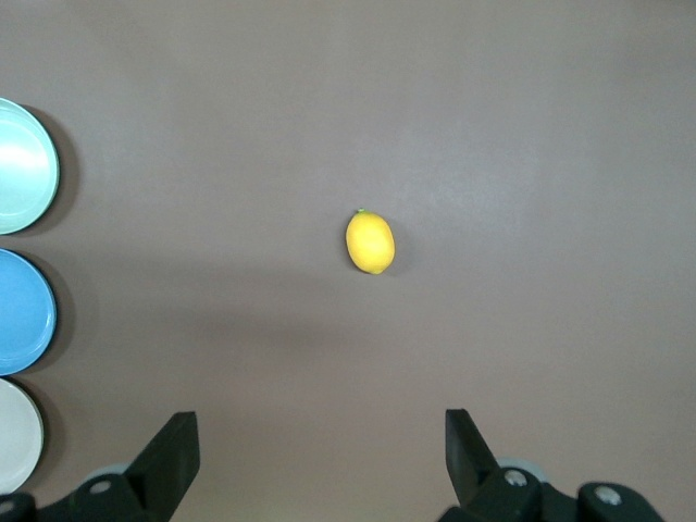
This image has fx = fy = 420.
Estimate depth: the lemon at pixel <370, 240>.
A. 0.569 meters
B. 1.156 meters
A. 0.569 meters
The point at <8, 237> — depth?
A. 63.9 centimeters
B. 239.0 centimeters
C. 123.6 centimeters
A. 63.9 centimeters
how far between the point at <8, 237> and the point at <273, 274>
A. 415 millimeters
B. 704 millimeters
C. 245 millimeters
A. 415 millimeters
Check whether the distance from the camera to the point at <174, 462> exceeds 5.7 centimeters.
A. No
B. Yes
B. Yes
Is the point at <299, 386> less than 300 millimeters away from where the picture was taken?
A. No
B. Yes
A. No
